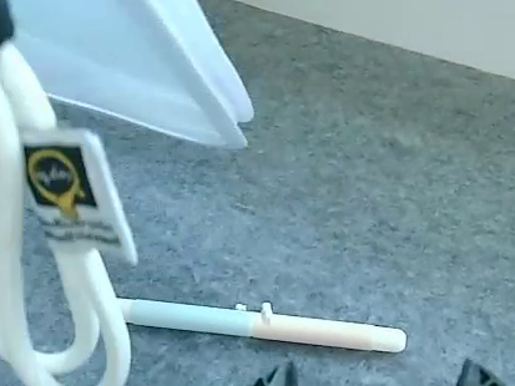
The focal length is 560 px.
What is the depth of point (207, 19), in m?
0.462
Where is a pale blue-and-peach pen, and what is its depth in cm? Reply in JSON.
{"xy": [262, 326], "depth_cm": 26.0}
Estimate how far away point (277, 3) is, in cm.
47.1
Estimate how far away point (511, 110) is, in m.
0.412
